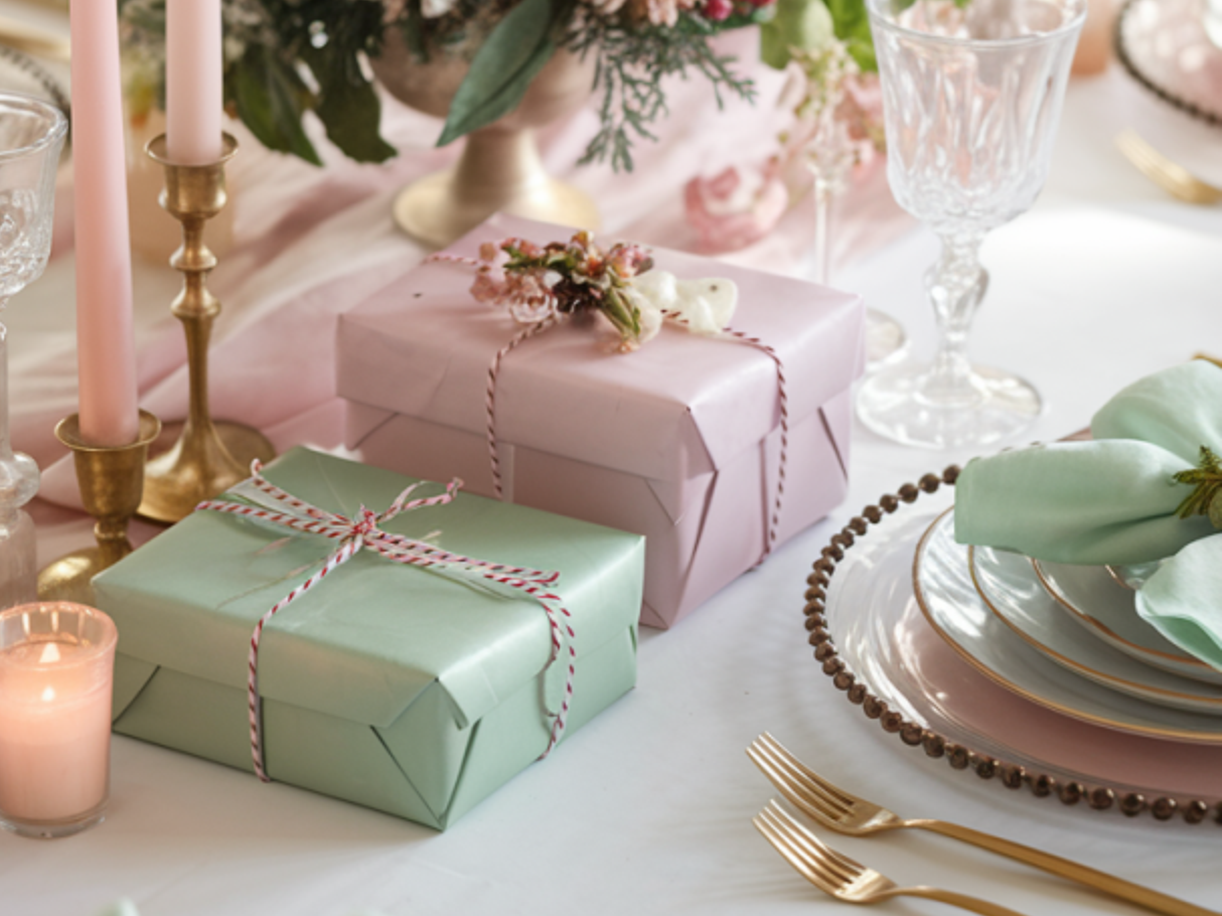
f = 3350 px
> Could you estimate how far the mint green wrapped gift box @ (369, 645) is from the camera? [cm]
roughly 91.4 cm
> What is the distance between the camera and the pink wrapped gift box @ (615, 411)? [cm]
roughly 100.1 cm
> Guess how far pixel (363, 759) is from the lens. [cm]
roughly 92.8 cm
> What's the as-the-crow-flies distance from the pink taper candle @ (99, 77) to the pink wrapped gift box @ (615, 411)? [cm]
roughly 18.2 cm
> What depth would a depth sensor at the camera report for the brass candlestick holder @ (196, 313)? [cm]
roughly 102.3 cm
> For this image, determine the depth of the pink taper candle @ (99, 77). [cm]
roughly 96.9 cm
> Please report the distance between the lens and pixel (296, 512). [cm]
roughly 97.8 cm
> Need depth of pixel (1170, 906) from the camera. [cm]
roughly 90.0 cm
